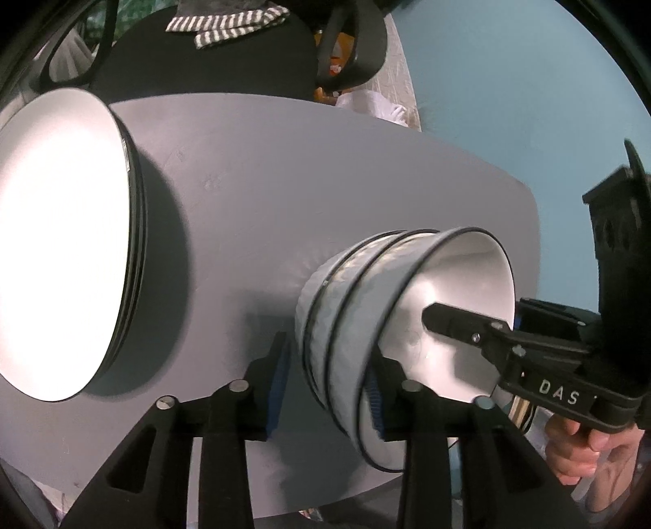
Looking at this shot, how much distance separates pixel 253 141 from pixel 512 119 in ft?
1.522

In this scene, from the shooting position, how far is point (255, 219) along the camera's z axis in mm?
141

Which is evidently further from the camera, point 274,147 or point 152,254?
point 274,147

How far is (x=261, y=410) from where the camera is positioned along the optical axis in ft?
0.226

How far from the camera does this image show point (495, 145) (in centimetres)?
35.3

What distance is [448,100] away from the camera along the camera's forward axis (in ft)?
1.397

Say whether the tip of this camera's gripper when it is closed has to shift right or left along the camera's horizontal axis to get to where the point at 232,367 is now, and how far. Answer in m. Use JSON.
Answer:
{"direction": "left", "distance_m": 0.060}

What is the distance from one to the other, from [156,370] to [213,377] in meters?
0.039

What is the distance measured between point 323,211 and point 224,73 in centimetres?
36.5

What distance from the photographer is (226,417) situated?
60mm

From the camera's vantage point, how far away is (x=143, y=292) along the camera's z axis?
117 mm

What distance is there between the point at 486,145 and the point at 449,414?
1.656ft

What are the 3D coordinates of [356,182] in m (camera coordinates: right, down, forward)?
(0.020, -0.064, 0.164)

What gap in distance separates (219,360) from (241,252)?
0.225 ft

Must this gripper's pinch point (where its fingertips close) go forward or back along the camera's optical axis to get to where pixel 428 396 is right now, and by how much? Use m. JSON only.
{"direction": "back", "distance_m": 0.063}

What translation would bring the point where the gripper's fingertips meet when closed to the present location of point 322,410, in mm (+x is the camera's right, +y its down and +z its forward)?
(-3, 66, 37)

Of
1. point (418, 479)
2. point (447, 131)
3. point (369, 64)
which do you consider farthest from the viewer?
point (447, 131)

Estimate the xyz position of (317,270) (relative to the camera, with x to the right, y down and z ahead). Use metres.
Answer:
(-0.006, -0.002, 0.155)

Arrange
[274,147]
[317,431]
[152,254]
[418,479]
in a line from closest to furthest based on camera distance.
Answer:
1. [418,479]
2. [152,254]
3. [274,147]
4. [317,431]

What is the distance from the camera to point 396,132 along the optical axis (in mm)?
174

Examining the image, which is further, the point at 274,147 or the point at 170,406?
the point at 274,147

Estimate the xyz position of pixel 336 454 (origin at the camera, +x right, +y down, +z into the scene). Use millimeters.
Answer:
(8, 154, 177)

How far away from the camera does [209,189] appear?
0.418 feet

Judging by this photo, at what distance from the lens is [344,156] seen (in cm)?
16.0

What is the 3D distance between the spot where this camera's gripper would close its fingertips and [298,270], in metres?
0.048

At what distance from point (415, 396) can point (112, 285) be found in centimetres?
12.3

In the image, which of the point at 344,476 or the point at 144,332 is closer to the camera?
the point at 144,332
